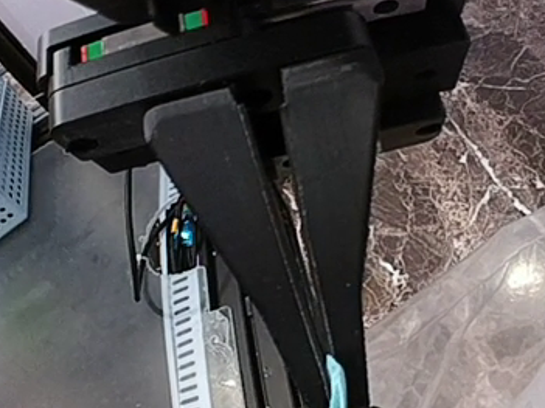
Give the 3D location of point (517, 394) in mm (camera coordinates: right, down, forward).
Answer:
(147, 121, 289)

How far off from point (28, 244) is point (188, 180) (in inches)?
24.94

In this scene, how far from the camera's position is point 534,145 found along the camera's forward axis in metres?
0.40

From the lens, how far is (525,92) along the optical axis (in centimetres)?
43.5

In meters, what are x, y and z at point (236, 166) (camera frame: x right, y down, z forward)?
(-0.007, -0.007, 0.100)

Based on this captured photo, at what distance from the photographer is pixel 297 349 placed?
0.340 ft

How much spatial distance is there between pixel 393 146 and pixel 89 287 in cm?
47.9

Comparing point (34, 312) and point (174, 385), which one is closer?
point (174, 385)

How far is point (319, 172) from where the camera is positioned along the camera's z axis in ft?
0.33

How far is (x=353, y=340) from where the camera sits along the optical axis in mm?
103

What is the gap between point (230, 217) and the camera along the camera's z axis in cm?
10.1

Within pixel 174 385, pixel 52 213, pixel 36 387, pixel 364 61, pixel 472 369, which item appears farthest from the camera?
pixel 52 213

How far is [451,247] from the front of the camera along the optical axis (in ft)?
1.29

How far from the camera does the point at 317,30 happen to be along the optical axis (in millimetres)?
101

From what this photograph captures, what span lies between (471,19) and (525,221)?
0.27 metres

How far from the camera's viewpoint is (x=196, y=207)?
0.10 metres

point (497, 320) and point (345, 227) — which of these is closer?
point (345, 227)

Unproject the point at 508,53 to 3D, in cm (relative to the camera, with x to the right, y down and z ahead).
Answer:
(22.9, -14.6, 46.8)

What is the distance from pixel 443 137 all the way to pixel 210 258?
24.1 cm

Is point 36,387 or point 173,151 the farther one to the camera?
point 36,387

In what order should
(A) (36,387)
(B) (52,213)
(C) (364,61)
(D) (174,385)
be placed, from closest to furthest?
(C) (364,61) < (D) (174,385) < (A) (36,387) < (B) (52,213)

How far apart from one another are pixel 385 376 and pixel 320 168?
286mm

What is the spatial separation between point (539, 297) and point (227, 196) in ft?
0.93
